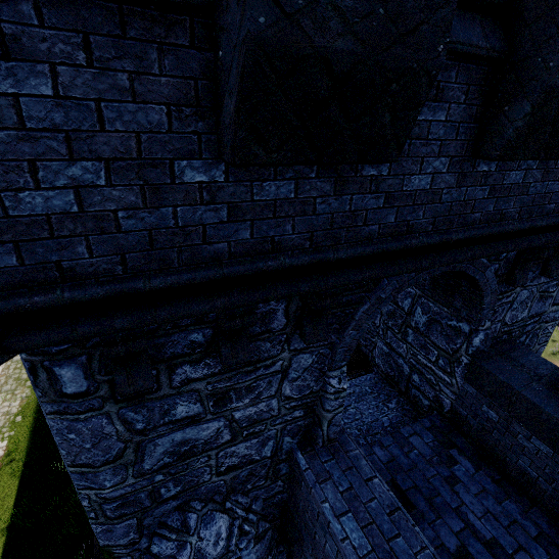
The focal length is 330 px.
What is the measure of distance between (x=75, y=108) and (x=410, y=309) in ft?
22.4

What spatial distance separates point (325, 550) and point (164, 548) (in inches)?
84.4

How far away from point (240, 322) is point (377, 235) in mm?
1568

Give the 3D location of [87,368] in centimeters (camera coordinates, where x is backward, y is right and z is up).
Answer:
(-305, -176, -82)

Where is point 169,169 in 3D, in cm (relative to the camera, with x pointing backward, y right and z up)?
(-215, -72, 72)

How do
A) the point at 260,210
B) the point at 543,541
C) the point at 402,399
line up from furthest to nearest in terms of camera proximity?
1. the point at 402,399
2. the point at 543,541
3. the point at 260,210

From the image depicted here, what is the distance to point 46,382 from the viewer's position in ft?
9.93

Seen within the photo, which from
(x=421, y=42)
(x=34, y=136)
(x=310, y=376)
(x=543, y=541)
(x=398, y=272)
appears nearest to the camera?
(x=34, y=136)

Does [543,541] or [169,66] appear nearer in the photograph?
[169,66]

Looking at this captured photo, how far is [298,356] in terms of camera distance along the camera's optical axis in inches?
164

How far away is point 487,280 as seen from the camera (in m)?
5.13

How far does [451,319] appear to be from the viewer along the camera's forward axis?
20.3 feet

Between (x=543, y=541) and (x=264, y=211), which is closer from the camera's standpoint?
(x=264, y=211)

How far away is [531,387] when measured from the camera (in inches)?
209

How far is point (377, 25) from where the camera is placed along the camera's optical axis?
1780 millimetres

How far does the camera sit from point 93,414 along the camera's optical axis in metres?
3.29

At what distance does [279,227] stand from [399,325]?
5.80m

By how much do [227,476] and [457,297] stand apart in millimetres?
4881

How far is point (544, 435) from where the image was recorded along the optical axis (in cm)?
500

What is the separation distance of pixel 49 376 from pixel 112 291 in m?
1.40

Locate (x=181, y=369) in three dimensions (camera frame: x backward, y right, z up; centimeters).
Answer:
(-350, -103, -95)

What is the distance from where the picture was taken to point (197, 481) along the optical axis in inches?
174

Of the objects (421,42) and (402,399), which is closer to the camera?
(421,42)
